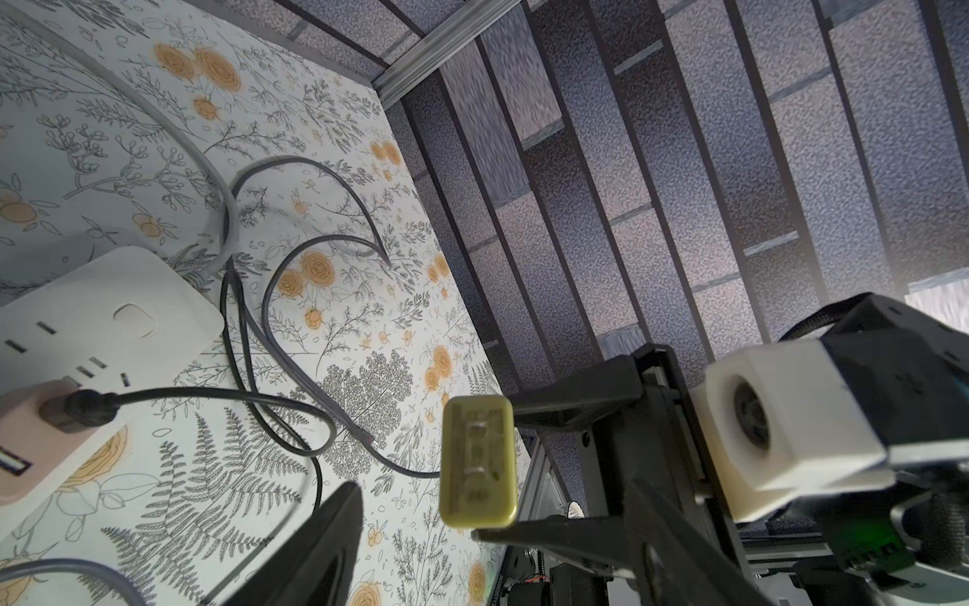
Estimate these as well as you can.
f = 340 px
Gripper tips nearest to the white power strip or the small plug?
small plug
Measure how far the yellow charger is from the gripper's fingertips. Give it in centimeters.
2.2
